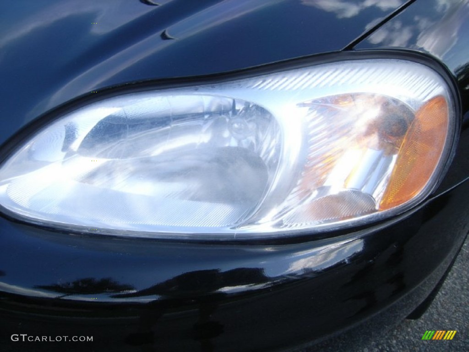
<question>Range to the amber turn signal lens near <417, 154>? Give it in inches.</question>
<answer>Approx. 33.5 inches</answer>
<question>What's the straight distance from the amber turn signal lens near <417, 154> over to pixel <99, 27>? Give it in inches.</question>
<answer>Approx. 15.0 inches</answer>
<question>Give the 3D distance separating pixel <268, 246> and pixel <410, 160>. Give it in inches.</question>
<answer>Approx. 7.3 inches</answer>
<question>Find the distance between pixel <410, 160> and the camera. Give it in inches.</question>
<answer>Approx. 33.4 inches</answer>
